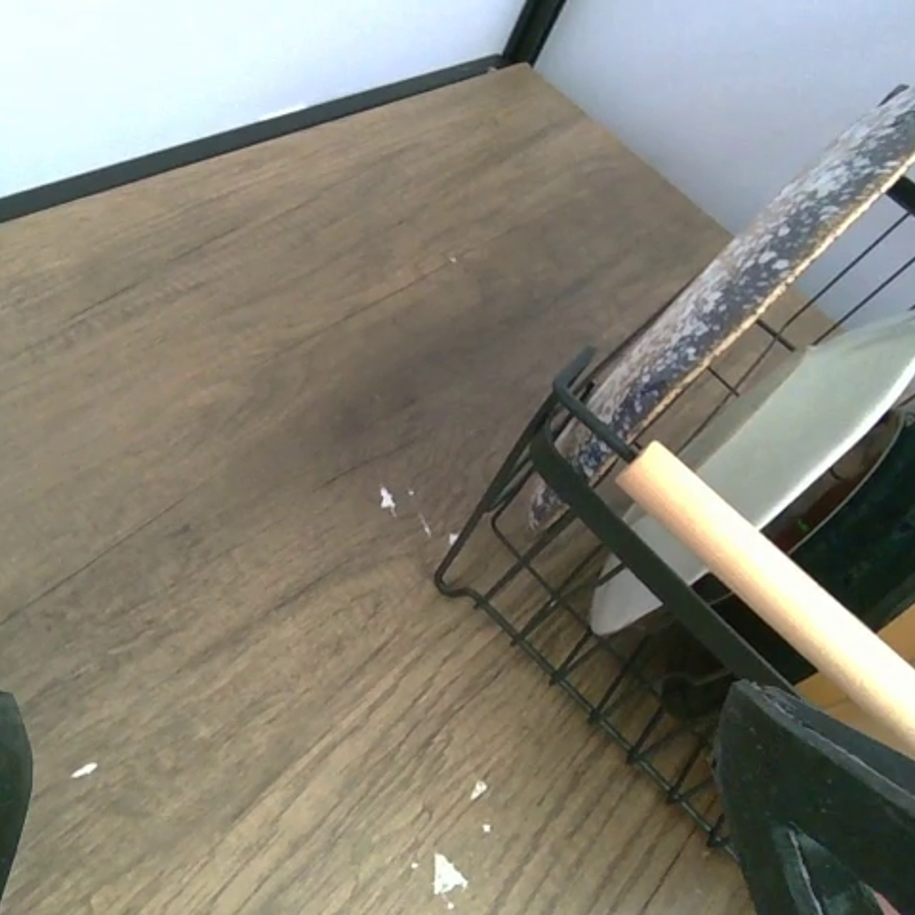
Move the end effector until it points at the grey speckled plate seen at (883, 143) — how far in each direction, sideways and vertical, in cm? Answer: 16.3 to the right / 6.5 up
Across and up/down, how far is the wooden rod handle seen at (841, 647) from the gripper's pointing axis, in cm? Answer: 14.0 to the right / 7.0 down
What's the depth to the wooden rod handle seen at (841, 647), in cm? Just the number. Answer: 21.9
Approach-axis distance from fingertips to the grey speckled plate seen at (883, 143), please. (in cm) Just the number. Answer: 18.4
